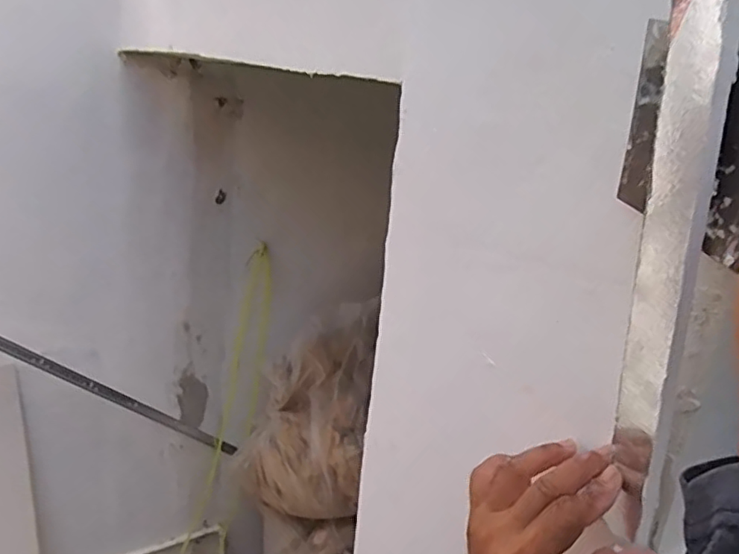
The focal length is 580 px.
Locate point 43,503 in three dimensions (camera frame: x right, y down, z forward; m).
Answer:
(-1.182, 0.824, 2.164)

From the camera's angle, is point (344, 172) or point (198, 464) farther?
point (198, 464)

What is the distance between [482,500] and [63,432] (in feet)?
6.746

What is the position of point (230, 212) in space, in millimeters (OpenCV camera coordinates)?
(-484, -226, 2045)

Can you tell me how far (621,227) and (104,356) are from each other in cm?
215.1

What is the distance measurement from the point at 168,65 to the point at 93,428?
127.2cm

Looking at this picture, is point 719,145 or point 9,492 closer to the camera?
point 719,145

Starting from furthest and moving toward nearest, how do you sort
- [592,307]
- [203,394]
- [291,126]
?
[203,394] > [291,126] > [592,307]

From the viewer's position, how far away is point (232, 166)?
2016mm

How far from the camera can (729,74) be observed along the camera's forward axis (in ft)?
0.835

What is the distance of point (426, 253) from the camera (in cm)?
52.2

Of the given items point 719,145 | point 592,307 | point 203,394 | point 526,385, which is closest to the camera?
point 719,145

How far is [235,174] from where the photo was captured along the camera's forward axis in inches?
79.83

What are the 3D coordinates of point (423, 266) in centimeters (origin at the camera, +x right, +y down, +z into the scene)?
(4.9, -1.0, 53.1)

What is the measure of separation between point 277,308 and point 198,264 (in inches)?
12.77

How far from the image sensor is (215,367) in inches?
87.44

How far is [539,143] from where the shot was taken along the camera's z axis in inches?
15.95

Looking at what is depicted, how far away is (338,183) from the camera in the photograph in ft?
6.800

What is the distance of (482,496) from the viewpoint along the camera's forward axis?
0.394 m

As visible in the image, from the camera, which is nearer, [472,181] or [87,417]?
[472,181]

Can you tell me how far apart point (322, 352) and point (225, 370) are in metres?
0.423

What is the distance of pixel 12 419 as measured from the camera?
1.958 meters

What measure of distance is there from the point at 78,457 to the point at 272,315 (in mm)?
847
